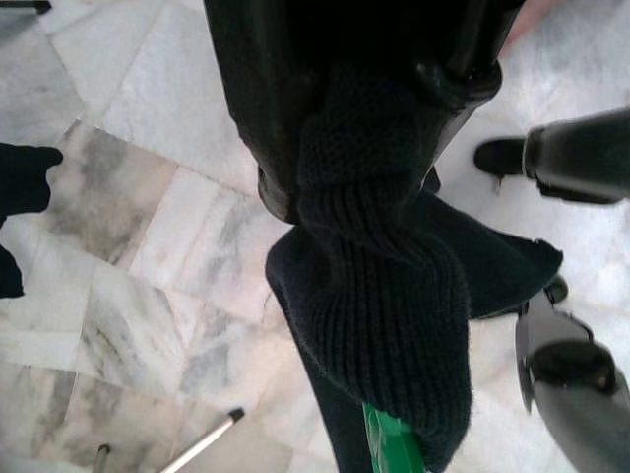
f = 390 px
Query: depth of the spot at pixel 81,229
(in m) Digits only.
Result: 0.96
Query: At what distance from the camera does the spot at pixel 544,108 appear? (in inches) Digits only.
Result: 27
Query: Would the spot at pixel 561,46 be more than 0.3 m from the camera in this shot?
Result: Yes
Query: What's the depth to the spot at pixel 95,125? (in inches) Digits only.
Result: 35
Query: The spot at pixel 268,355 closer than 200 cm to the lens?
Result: Yes
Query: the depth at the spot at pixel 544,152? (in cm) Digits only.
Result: 39
